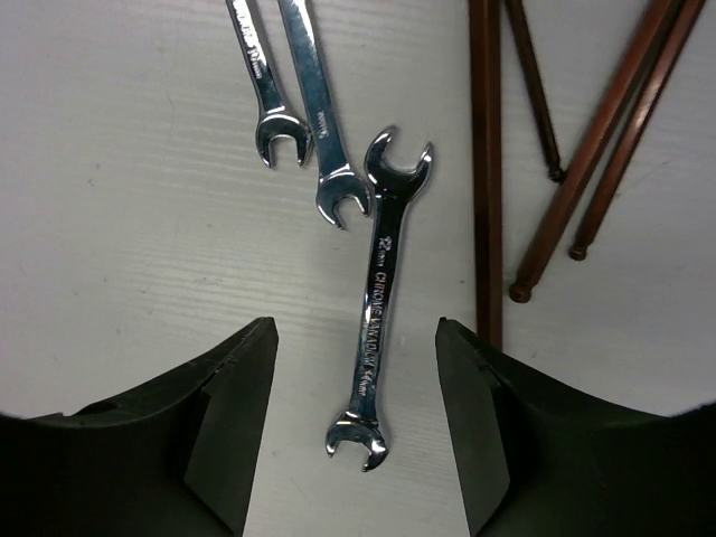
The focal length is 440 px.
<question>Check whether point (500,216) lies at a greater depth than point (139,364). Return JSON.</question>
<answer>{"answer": false}</answer>
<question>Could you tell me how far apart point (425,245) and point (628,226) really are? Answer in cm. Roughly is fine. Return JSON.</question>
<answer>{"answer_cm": 7}</answer>
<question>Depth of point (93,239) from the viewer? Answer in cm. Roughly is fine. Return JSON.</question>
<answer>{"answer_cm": 19}</answer>
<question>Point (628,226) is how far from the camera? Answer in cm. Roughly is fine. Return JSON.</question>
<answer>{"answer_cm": 16}</answer>
